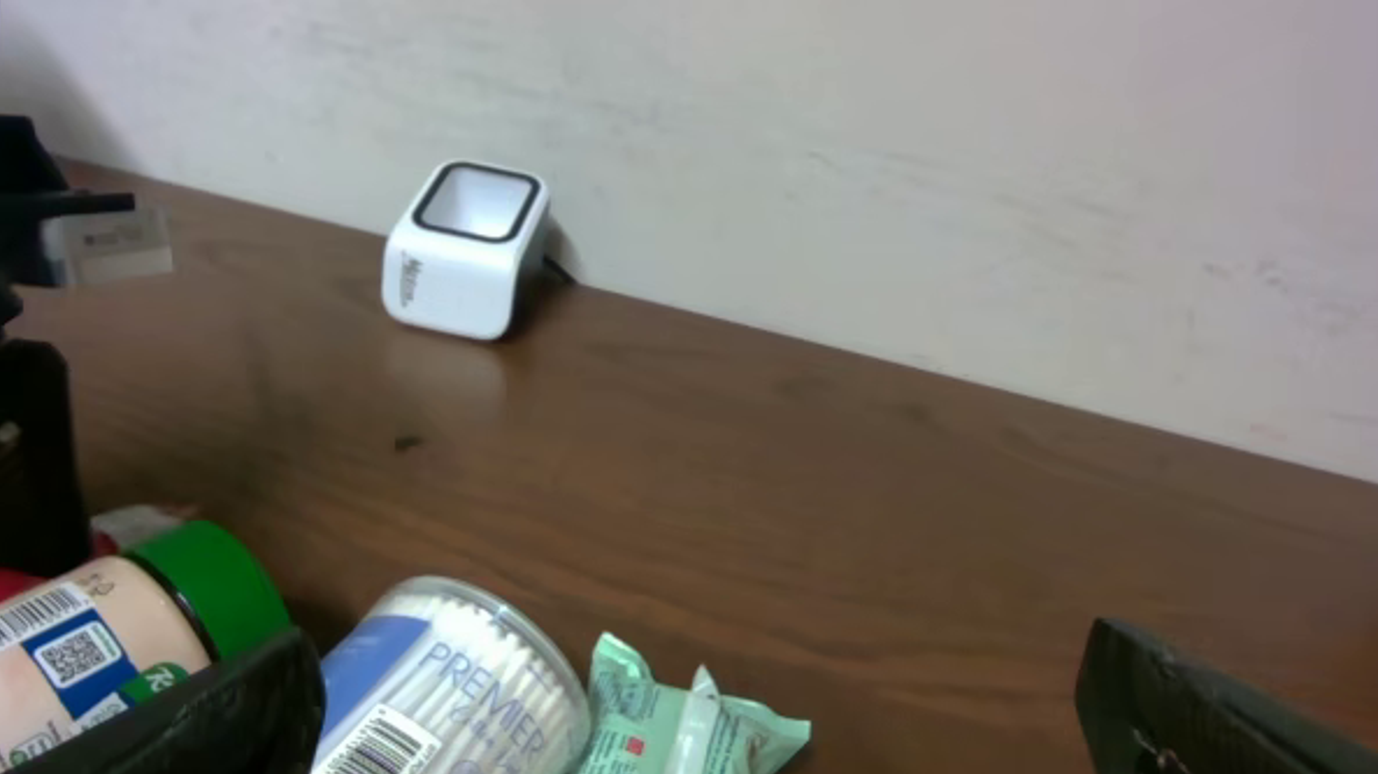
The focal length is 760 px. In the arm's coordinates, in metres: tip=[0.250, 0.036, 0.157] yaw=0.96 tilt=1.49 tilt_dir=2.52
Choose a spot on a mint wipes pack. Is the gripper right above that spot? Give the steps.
Mint wipes pack: at (689, 747)
Where the gripper would land: below the image
Offset right in the image ≈ 0.022 m
Offset up in the image ≈ 0.092 m
Image right, in the arm's axes = (cos(yaw), sin(yaw)) = (cos(0.96), sin(0.96)) = (0.574, 0.819)
Image up, in the arm's axes = (-sin(yaw), cos(yaw)) = (-0.819, 0.574)
Move = offset right × image right + offset up × image up = 0.022 × (0.574, 0.819) + 0.092 × (-0.819, 0.574) = (-0.063, 0.071) m
Goal = tip + move = (0.250, 0.036) + (-0.063, 0.071) = (0.187, 0.107) m
Length of the move = √((-0.063)² + 0.071²) = 0.095 m
Lined up (within 0.02 m)? 0.095 ≥ 0.02, so no
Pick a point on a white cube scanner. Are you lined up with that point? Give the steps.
White cube scanner: at (463, 256)
Where the gripper would land: below the image
Offset right in the image ≈ -0.135 m
Offset up in the image ≈ 0.407 m
Image right, in the arm's axes = (cos(yaw), sin(yaw)) = (cos(0.96), sin(0.96)) = (0.574, 0.819)
Image up, in the arm's axes = (-sin(yaw), cos(yaw)) = (-0.819, 0.574)
Move = offset right × image right + offset up × image up = -0.135 × (0.574, 0.819) + 0.407 × (-0.819, 0.574) = (-0.411, 0.123) m
Goal = tip + move = (0.250, 0.036) + (-0.411, 0.123) = (-0.161, 0.159) m
Length of the move = √((-0.411)² + 0.123²) = 0.429 m
Lined up (within 0.02 m)? 0.429 ≥ 0.02, so no
